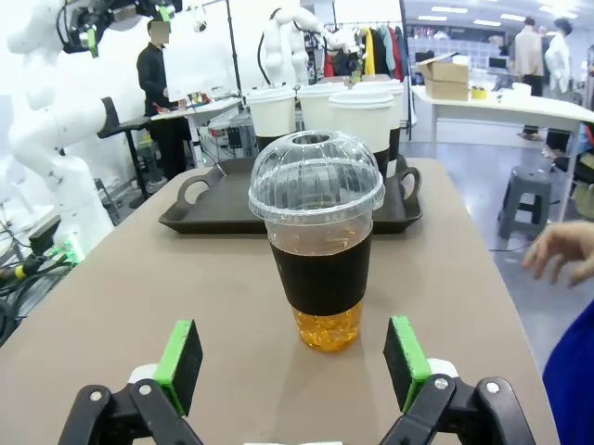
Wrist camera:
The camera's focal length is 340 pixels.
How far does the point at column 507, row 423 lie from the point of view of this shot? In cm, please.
About 6.8 cm
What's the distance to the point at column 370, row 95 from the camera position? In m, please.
About 0.396 m
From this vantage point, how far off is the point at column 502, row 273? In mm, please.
About 1570 mm
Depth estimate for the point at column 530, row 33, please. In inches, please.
About 119.5 in
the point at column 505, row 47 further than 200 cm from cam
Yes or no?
Yes
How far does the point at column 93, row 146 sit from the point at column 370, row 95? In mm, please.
About 3218 mm
